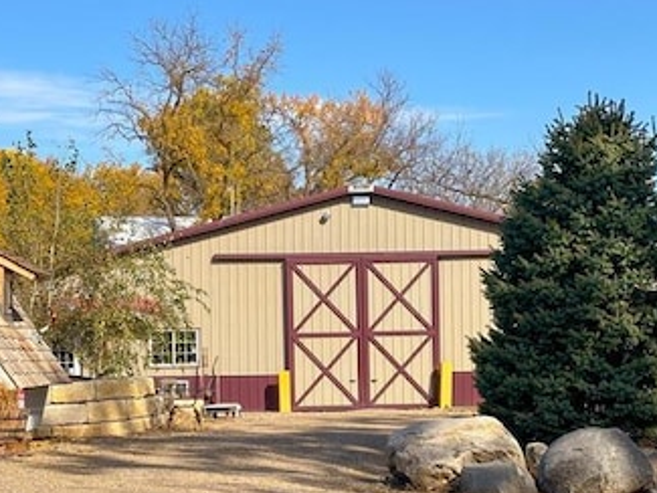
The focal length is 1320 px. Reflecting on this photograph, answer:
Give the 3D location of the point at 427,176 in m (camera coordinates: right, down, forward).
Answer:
(4.58, -3.22, 61.30)

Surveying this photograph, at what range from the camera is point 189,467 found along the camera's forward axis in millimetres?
15981

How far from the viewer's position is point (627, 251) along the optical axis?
56.6ft

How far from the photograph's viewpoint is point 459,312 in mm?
28860

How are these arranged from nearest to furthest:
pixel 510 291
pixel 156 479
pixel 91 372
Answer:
pixel 156 479 → pixel 510 291 → pixel 91 372

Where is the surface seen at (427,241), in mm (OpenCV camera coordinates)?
(2162, -108, 28854)

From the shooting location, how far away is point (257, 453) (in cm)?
1763

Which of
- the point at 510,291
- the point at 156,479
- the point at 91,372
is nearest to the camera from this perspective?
the point at 156,479

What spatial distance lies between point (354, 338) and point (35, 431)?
410 inches

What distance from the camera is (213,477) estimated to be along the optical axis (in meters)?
15.0

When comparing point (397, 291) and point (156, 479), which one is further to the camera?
point (397, 291)

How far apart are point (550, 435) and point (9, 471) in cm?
681

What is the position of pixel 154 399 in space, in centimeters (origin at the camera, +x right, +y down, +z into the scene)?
(-293, 257, 2219)

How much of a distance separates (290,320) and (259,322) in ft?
2.25

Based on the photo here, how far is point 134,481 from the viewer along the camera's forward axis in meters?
14.5

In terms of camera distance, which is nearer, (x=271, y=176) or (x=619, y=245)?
(x=619, y=245)

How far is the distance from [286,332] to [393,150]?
1247 inches

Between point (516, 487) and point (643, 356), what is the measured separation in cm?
364

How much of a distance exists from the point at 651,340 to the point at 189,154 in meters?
36.9

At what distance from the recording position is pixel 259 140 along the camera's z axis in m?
54.7

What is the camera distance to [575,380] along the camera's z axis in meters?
17.0

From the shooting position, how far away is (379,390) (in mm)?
28758

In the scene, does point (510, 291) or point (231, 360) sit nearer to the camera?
point (510, 291)
